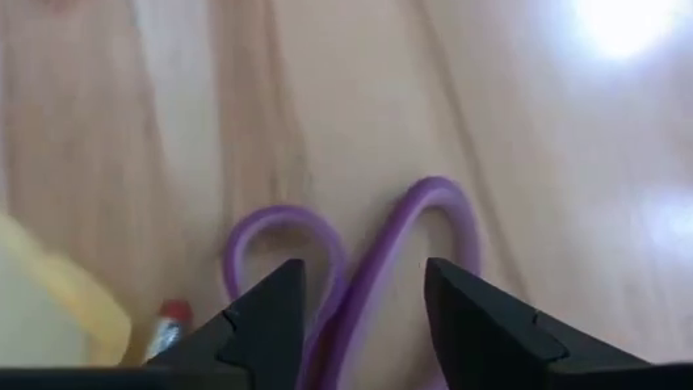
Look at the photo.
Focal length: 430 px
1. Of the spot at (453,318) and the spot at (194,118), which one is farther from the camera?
The spot at (194,118)
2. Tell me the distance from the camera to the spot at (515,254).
5.6in
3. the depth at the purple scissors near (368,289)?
4.8in
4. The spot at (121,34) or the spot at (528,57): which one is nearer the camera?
The spot at (121,34)
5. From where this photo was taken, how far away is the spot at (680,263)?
6.1in
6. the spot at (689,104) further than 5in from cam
Yes
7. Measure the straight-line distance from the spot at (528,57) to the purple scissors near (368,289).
4.3in
